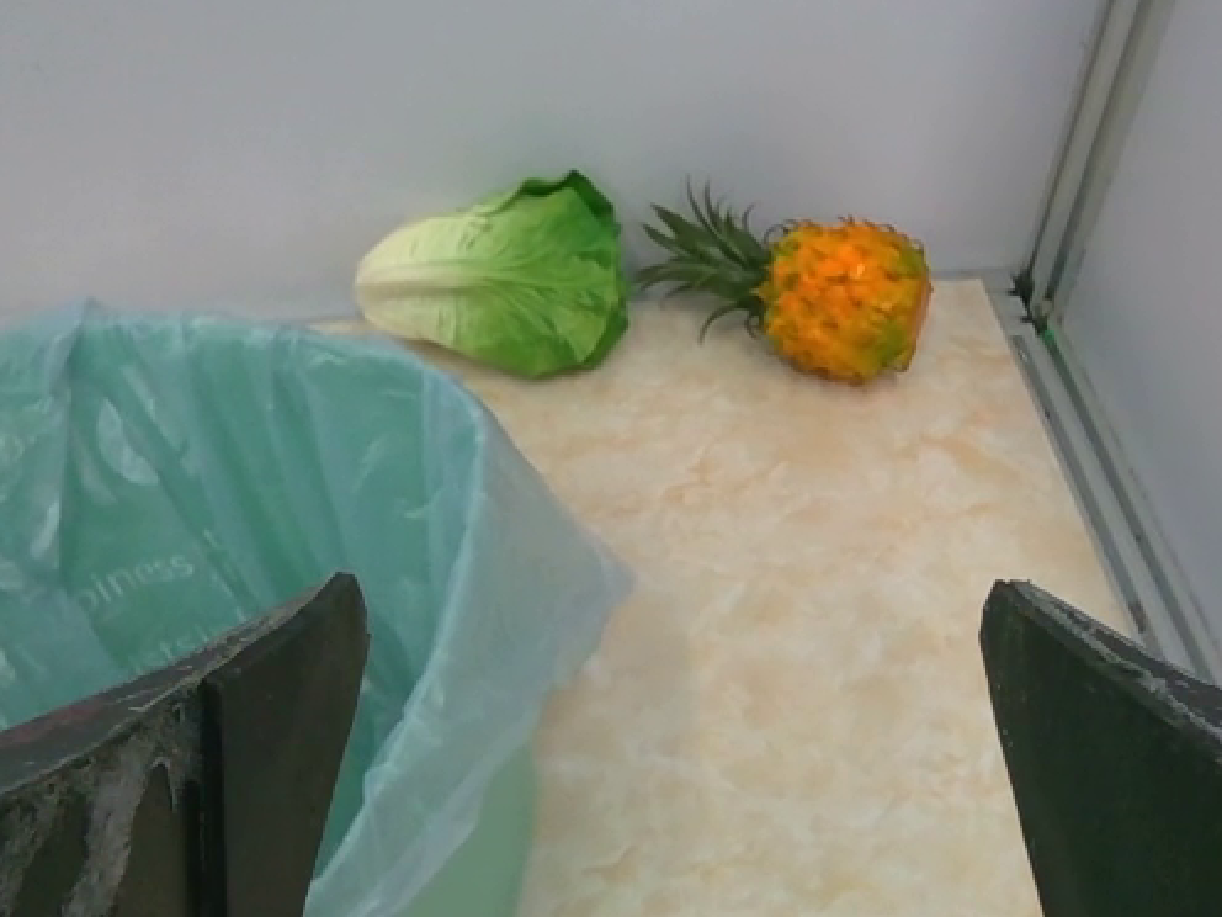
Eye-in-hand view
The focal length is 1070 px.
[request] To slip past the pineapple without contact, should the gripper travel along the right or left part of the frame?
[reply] Left.
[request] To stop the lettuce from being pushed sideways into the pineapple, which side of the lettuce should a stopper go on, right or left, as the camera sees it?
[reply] Right.
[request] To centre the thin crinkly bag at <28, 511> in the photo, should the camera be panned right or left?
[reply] Left.
